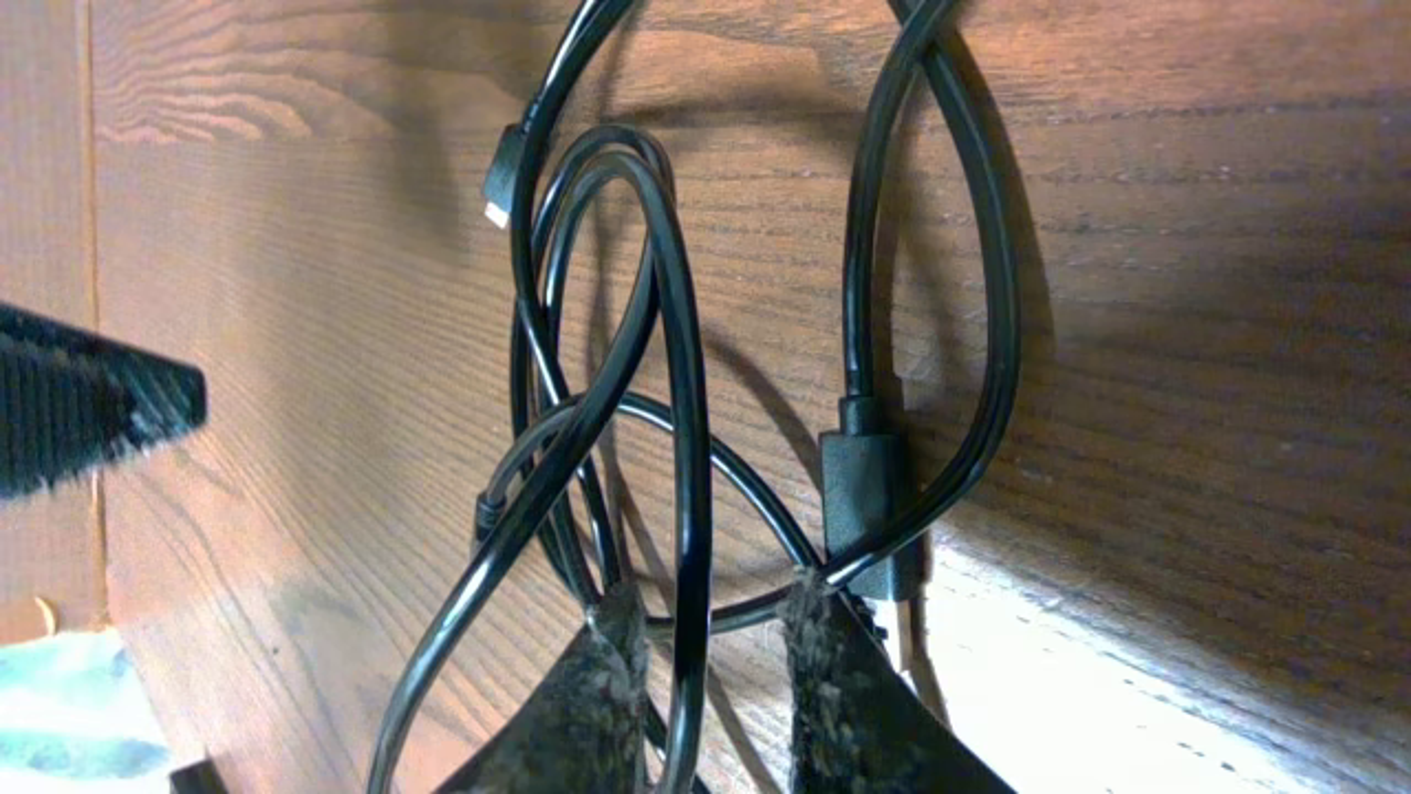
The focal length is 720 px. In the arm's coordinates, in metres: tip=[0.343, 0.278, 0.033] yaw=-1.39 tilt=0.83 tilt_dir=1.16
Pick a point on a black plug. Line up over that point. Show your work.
Black plug: at (860, 444)
Going straight down, the gripper lands at: (697, 656)
Error right in the image ≈ 0.006 m
Error up in the image ≈ 0.027 m
Image right, in the arm's axes = (cos(yaw), sin(yaw)) = (cos(-1.39), sin(-1.39)) = (0.180, -0.984)
Image up, in the arm's axes = (-sin(yaw), cos(yaw)) = (0.984, 0.180)
Move = error right × image right + error up × image up = 0.006 × (0.180, -0.984) + 0.027 × (0.984, 0.180) = (0.028, -0.001) m
Goal = tip + move = (0.343, 0.278) + (0.028, -0.001) = (0.371, 0.277) m
Distance to move = √(0.028² + (-0.001)²) = 0.028 m
Lined up to begin with (within 0.02 m)? 0.028 ≥ 0.02, so no
